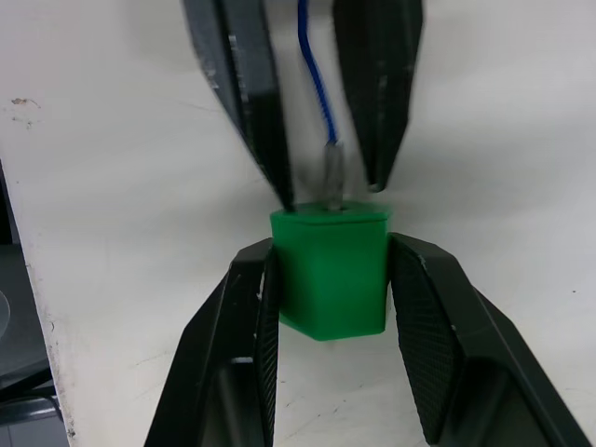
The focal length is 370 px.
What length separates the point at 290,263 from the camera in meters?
0.089

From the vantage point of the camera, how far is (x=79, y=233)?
10.8cm

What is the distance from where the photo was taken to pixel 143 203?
0.354 feet

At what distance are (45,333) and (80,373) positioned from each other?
1.6 cm

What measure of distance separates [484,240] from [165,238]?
0.096 m

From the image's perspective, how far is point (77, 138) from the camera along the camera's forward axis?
0.107 metres

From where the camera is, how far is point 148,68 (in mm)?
106

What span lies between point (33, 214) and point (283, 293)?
79mm

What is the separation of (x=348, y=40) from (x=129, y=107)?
0.066 meters

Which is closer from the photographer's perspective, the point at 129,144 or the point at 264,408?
the point at 264,408

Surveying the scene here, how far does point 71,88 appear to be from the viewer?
10.7cm

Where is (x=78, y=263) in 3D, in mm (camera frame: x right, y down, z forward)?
(-65, 12, 108)

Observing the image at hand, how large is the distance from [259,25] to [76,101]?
0.221ft

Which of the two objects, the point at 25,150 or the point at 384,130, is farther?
the point at 25,150

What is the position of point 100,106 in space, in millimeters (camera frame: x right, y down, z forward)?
(-58, -34, 107)

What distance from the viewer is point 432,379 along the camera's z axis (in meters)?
0.068

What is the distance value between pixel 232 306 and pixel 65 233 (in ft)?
0.233

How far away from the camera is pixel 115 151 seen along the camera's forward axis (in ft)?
0.352

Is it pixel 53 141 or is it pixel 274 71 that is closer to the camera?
pixel 274 71

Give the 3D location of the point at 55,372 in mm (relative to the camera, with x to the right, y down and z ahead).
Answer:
(-73, 45, 108)

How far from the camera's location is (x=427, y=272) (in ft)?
0.238
